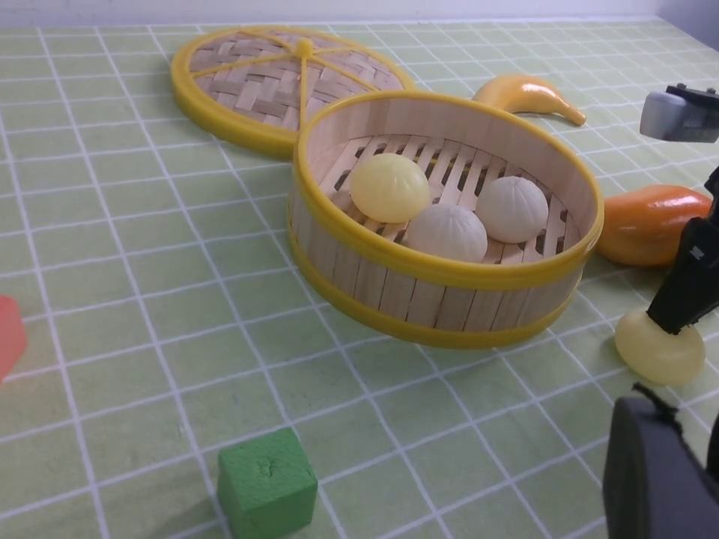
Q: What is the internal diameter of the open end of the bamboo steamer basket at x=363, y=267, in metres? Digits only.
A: 0.216
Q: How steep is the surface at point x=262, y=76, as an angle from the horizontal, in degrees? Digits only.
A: 9
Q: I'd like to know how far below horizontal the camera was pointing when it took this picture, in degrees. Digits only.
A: 40
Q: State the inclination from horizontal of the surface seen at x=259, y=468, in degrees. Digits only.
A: 1
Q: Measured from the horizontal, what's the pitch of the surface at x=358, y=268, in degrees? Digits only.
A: 88
